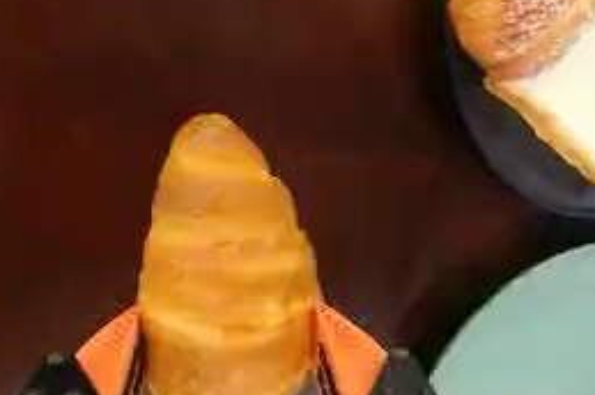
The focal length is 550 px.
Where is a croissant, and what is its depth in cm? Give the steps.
Location: (230, 285)
Opposite edges: (138, 294), (312, 313)
Span in pixels = sqrt((312 - 138)**2 + (313 - 294)**2) = 175 px
Actual span ~ 5.7 cm
Depth = focal length * actual span / span in pixels = 550 * 5.7 / 175 = 17.9 cm
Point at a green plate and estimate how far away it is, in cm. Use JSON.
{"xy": [577, 382], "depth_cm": 38.6}
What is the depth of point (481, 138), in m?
0.292
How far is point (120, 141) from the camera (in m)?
0.259
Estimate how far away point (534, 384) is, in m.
0.374
